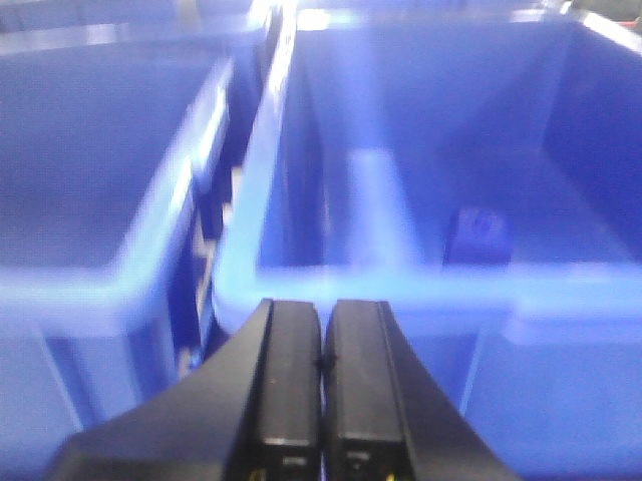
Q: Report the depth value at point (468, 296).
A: 18.8 cm
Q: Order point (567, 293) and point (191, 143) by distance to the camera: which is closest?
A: point (567, 293)
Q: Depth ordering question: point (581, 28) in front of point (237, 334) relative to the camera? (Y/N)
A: N
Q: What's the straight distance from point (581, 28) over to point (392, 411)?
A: 59.6 cm
